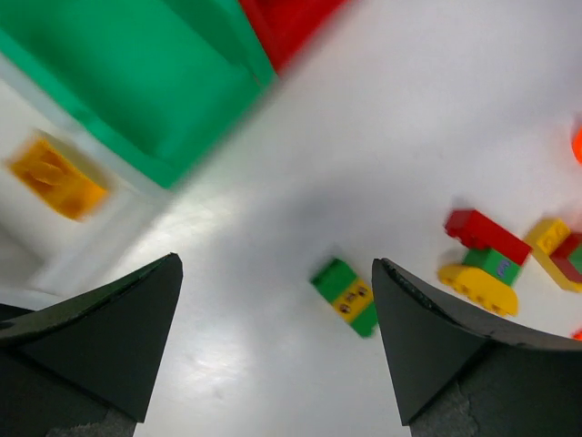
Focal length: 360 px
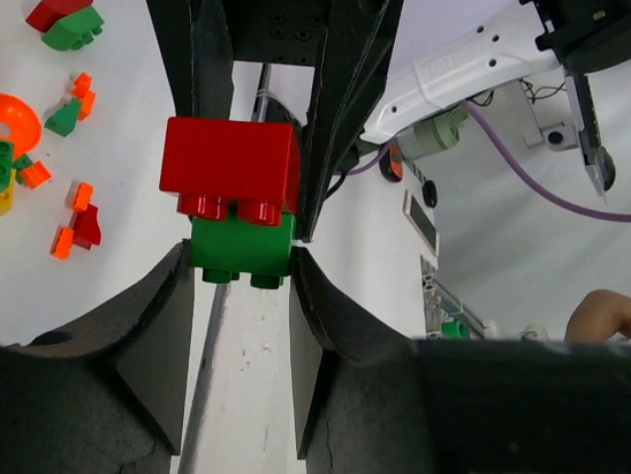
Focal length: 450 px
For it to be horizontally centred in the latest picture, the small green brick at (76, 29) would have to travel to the right.
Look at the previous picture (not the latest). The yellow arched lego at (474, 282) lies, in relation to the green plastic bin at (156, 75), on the right side of it in the image.
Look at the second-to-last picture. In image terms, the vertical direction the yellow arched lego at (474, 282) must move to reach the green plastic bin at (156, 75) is up.
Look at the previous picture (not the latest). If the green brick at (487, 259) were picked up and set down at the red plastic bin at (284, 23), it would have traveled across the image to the left.
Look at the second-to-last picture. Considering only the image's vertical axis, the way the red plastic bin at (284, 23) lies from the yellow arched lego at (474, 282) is up.
